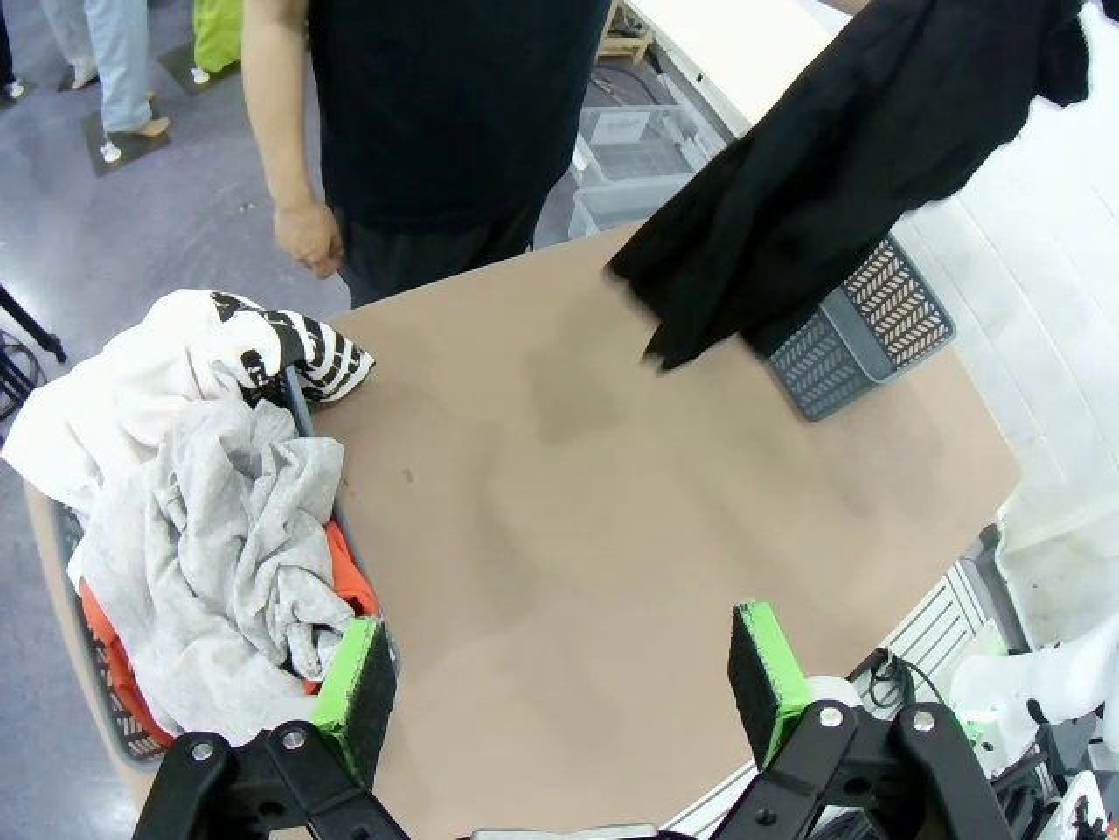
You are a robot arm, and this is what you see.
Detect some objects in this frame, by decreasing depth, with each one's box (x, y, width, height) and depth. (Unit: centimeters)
- clear plastic bin: [572, 105, 138, 82], 217.1 cm
- clear plastic bin: [568, 177, 121, 63], 182.2 cm
- gray plastic basket: [769, 238, 186, 182], 78.4 cm
- orange cloth: [80, 520, 299, 227], 39.4 cm
- white patterned cloth: [2, 290, 372, 235], 38.9 cm
- gray cloth: [77, 399, 276, 347], 34.3 cm
- gray plastic basket: [52, 368, 348, 406], 32.8 cm

